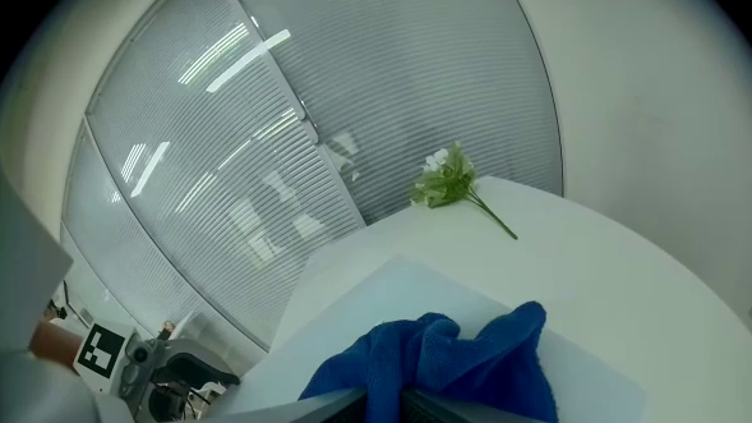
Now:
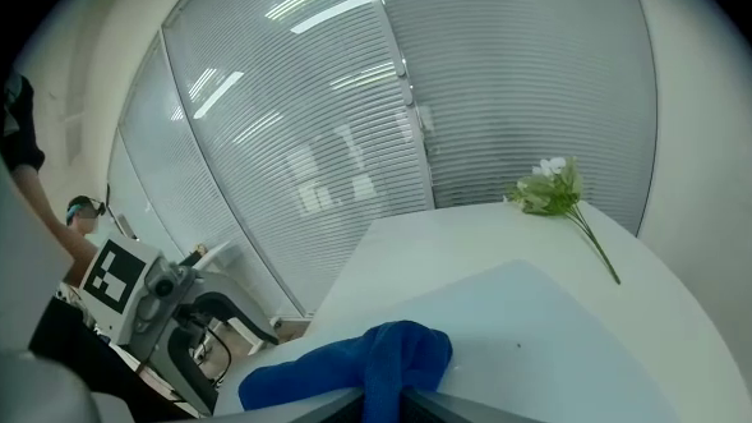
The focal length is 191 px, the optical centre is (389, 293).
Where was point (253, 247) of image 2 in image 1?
[217, 310]
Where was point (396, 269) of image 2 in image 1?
[328, 291]
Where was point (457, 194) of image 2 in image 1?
[389, 206]
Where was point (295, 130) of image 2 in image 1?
[231, 187]
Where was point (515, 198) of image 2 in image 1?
[419, 198]
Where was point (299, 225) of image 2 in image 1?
[255, 275]
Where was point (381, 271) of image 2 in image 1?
[316, 297]
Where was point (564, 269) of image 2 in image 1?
[463, 244]
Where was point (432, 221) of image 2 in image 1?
[356, 241]
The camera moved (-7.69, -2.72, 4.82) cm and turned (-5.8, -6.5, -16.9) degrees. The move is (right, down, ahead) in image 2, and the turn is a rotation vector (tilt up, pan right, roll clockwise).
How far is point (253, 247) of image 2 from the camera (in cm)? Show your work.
Same point in image 1: (217, 310)
Lens distortion: too large to triangulate
Depth by eye: about 107.7 cm
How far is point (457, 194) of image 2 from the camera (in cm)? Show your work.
Same point in image 1: (389, 206)
Lens distortion: too large to triangulate
Depth by eye: about 67.7 cm
